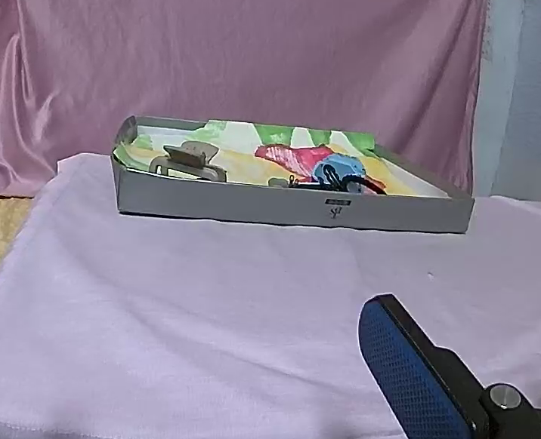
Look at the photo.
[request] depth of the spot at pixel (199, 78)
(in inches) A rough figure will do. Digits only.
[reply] 45
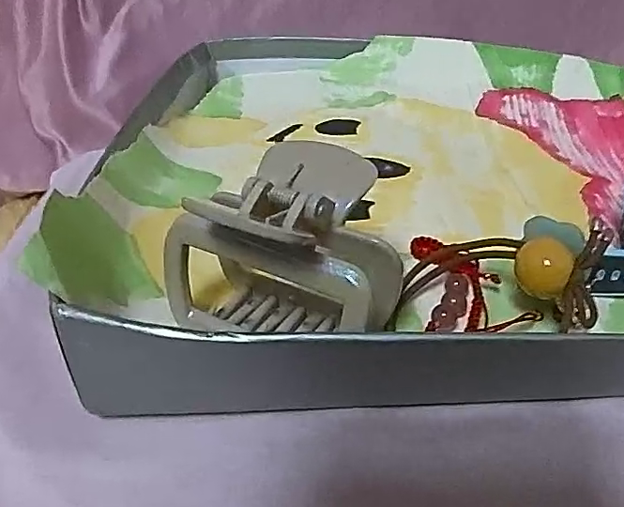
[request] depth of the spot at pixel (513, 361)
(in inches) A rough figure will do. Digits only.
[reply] 5
